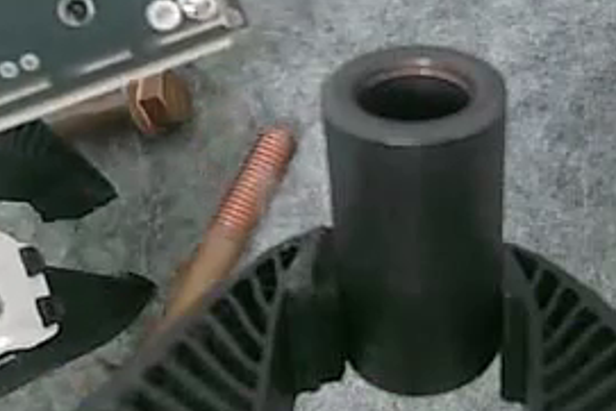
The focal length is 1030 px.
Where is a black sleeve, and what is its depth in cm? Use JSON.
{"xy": [412, 200], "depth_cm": 11.0}
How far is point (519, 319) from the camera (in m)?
0.12
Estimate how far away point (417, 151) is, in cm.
10.6
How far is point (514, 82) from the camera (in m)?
0.25
